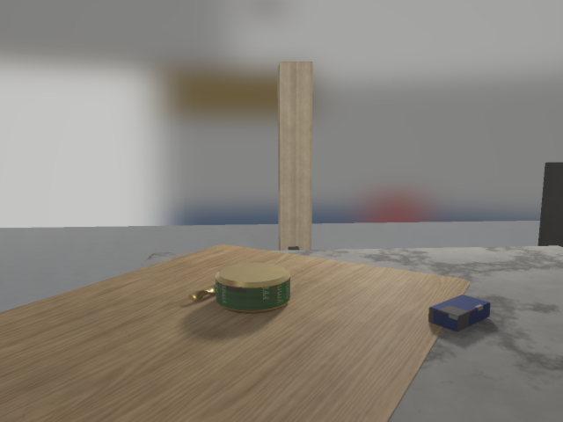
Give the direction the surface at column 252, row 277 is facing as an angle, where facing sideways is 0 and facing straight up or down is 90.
90 degrees
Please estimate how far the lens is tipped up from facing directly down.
81 degrees
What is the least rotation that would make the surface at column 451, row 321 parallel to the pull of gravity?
0 degrees
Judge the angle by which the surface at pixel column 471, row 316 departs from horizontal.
89 degrees
